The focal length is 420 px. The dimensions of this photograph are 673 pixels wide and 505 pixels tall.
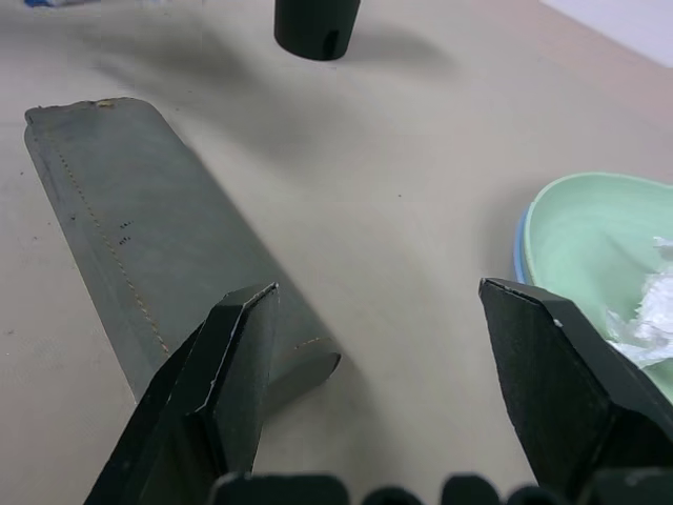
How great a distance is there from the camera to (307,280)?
0.179 meters

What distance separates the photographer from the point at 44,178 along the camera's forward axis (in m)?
0.171

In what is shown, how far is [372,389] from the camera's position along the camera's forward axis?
15.0cm

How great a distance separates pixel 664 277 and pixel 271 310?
8.81 inches

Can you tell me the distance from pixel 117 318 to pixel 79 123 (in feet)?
0.349

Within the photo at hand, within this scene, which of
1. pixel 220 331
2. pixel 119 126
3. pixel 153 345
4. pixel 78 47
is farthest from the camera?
pixel 78 47

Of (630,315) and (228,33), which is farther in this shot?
(228,33)

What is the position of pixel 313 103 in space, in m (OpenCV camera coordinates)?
(-0.012, -0.102, 0.283)

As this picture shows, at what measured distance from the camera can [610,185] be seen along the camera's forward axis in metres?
0.233

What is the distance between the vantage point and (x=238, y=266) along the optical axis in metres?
0.152

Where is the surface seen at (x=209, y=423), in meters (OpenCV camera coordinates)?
(-0.018, 0.025, 0.061)

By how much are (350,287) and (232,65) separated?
201mm

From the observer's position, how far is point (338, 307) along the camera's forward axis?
6.76 inches

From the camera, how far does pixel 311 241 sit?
19.4 centimetres

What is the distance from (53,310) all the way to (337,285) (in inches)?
4.33

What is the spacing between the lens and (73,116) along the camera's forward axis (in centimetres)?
18.9

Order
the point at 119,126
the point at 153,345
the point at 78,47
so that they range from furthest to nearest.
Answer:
the point at 78,47 → the point at 119,126 → the point at 153,345

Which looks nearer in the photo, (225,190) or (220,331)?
(220,331)

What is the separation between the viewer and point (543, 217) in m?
0.204

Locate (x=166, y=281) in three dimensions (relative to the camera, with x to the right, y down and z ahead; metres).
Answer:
(-0.056, 0.010, 0.141)

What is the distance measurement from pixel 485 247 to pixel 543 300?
0.149m

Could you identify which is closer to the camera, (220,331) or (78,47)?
(220,331)

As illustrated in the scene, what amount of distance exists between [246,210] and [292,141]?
0.070m
